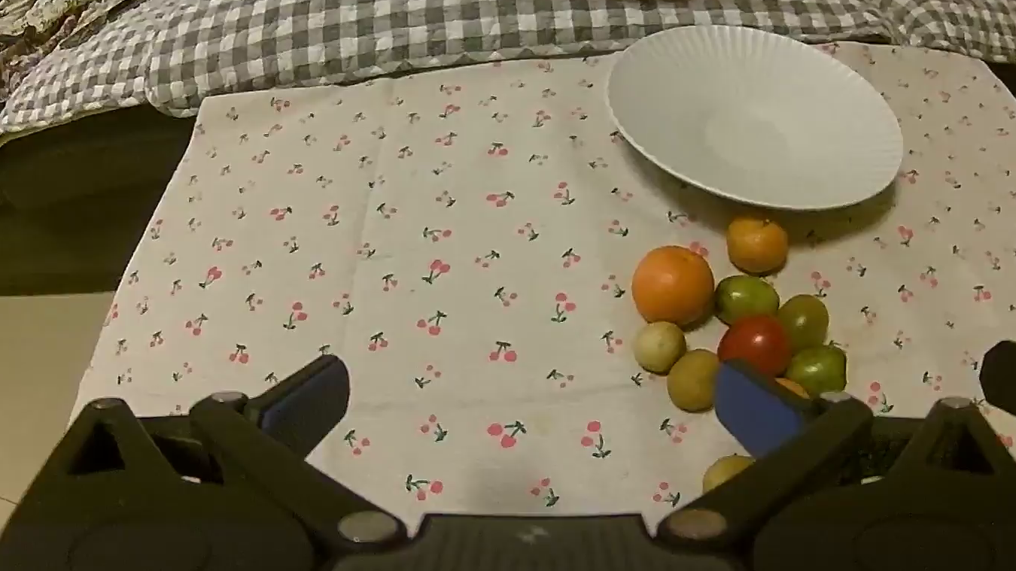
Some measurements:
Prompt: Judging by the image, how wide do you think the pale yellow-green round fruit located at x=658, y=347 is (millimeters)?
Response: 25

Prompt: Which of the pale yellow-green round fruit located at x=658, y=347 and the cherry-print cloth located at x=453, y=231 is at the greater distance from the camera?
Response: cherry-print cloth

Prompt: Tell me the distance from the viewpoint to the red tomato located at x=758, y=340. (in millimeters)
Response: 243

